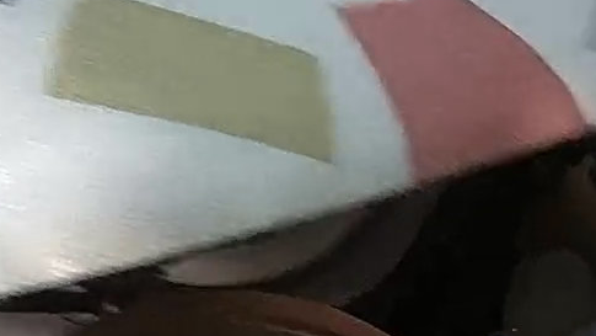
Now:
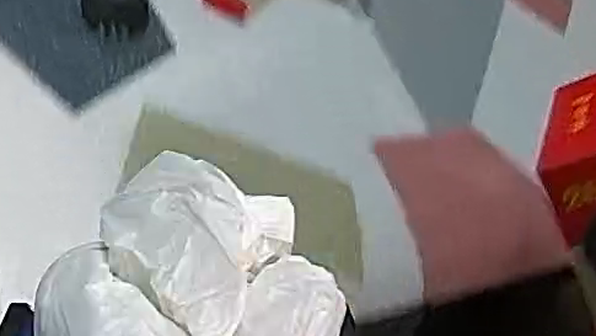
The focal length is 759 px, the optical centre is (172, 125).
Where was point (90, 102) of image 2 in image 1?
out of view
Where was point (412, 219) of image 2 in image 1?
[390, 90]
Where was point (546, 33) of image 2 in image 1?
out of view
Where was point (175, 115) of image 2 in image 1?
out of view
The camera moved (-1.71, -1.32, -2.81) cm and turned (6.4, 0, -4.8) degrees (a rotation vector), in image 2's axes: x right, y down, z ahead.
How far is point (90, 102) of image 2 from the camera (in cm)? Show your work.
Match in image 1: out of view, so can't triangulate
Depth by eye ≈ 27.8 cm
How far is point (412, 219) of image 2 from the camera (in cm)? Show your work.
Match in image 1: (390, 90)
Lens distortion: too large to triangulate
Depth by eye ≈ 26.3 cm
